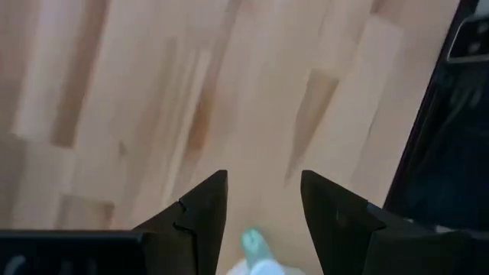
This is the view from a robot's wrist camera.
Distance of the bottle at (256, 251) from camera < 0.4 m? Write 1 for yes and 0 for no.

1

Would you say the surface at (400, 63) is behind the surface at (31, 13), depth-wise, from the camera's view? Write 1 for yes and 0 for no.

1

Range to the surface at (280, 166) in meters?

About 0.262 m

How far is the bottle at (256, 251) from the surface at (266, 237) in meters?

About 0.024 m

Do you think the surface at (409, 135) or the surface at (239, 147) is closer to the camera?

The surface at (239, 147)

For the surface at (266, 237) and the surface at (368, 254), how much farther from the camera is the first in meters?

About 0.210 m

